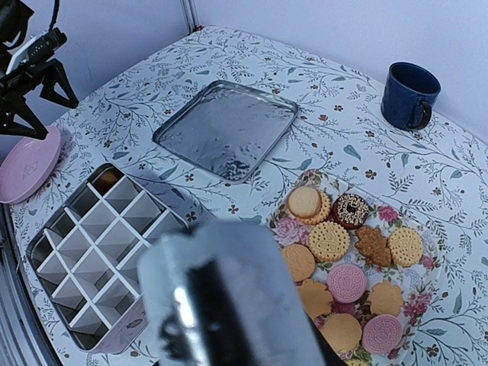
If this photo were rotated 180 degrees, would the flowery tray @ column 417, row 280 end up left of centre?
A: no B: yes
B
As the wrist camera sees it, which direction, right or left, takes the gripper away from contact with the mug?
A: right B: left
B
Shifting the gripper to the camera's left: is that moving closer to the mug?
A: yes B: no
B
